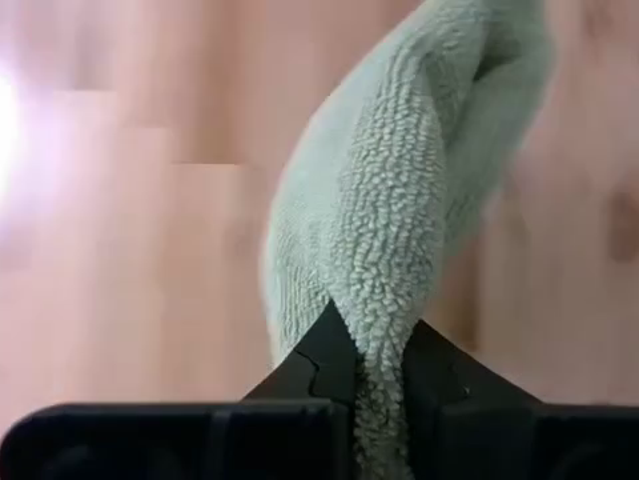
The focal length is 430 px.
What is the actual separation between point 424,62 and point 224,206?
0.142 meters

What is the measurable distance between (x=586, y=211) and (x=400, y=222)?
0.140 metres

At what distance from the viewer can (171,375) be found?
0.730 ft

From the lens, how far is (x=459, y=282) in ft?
0.642

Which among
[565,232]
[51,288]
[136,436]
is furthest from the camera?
[51,288]

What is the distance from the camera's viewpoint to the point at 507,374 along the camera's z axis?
0.188 meters

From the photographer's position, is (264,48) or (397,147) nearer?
(397,147)

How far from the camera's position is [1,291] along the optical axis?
0.812 ft

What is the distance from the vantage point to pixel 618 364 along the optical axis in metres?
0.179

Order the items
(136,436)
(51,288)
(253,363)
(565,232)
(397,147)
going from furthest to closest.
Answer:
(51,288), (253,363), (565,232), (397,147), (136,436)

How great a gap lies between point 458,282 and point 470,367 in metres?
0.134

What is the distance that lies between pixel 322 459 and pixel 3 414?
0.283m

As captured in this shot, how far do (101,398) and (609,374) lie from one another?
0.247m

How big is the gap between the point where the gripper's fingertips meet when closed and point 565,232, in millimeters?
126

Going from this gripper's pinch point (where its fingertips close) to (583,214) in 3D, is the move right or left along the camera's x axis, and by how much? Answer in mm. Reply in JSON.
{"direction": "right", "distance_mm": 103}

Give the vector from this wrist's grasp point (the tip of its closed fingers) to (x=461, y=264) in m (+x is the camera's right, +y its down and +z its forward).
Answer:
(0.052, -0.009, 0.087)

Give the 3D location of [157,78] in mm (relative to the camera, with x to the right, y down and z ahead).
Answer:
(-88, -88, 236)

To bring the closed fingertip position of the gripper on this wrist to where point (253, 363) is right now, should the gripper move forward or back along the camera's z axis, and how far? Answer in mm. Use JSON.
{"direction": "forward", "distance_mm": 105}

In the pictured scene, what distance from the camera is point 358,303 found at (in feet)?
0.275

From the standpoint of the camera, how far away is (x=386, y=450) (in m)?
0.072

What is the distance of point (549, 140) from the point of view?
192mm

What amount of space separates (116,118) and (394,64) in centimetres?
18.9

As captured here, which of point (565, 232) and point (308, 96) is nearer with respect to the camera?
point (565, 232)

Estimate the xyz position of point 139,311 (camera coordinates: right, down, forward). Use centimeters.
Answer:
(-9.5, 3.8, 22.9)

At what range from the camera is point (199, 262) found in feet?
0.734

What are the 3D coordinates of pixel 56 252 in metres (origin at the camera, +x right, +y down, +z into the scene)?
(-0.145, 0.007, 0.242)
